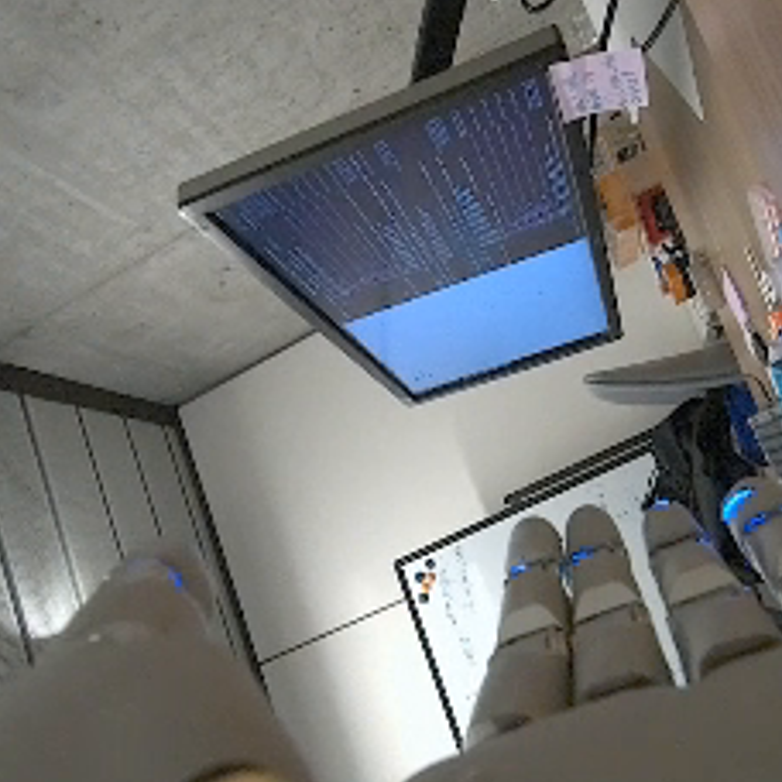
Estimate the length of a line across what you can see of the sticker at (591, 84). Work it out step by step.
True size ≈ 8.1 cm
Edge pixels: (553, 92), (647, 74)
Apparent size = √((647 - 553)² + (92 - 74)²) = 96 px
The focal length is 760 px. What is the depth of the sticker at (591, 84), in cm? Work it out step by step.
Distance from the camera = focal length × true size / apparent size = 760 × 8.1 / 96 = 64.1 cm
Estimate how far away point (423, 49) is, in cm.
88.7
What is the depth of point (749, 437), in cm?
144.9
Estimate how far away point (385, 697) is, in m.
2.376
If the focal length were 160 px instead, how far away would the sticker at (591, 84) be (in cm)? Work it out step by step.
Distance from the camera = focal length × true size / apparent size = 160 × 8.1 / 96 = 13.5 cm
